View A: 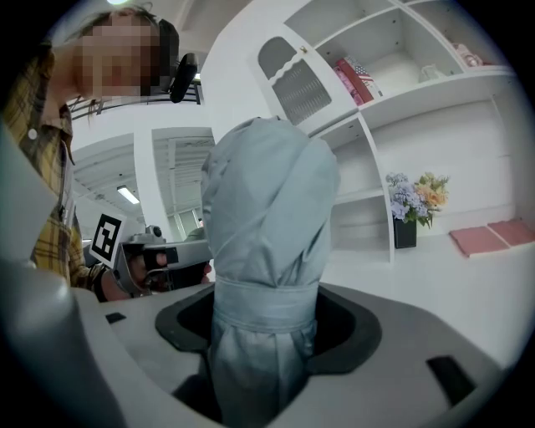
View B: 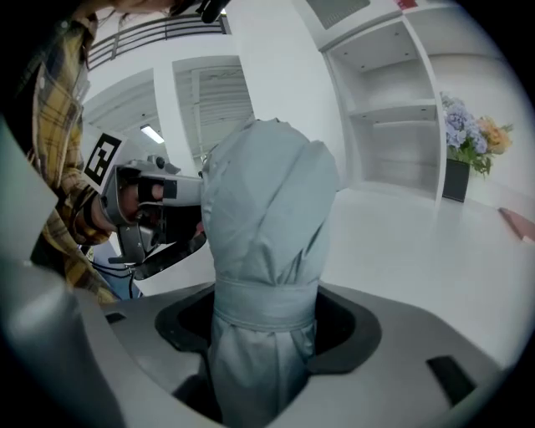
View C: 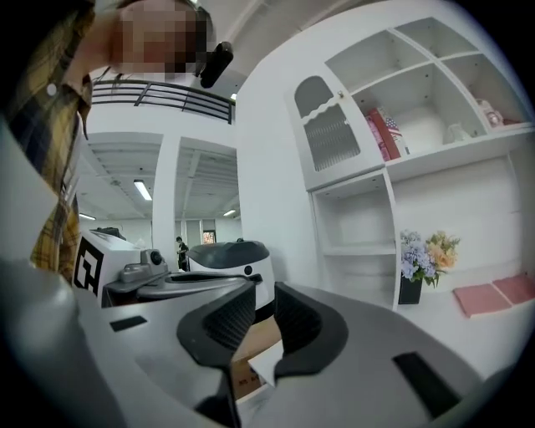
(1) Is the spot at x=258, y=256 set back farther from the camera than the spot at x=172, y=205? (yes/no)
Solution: No
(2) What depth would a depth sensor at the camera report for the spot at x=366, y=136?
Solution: About 0.300 meters.
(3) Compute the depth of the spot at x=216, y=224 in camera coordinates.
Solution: The spot at x=216, y=224 sits about 5.186 meters away.
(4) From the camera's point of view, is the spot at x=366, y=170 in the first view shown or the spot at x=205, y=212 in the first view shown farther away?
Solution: The spot at x=366, y=170 in the first view shown is more distant.
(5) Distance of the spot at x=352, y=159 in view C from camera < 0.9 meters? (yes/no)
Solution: Yes
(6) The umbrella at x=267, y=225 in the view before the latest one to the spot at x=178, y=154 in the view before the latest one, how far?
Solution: Somewhere around 1.381 meters.
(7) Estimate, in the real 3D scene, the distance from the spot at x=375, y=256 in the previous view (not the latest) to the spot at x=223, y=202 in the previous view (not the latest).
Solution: Roughly 0.193 meters in a straight line.
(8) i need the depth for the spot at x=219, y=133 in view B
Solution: I'd say 3.520 meters.
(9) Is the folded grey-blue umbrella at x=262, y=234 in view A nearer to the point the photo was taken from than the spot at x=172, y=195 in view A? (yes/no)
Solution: Yes
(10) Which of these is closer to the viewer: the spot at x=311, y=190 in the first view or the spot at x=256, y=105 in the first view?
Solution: Closer: the spot at x=311, y=190 in the first view
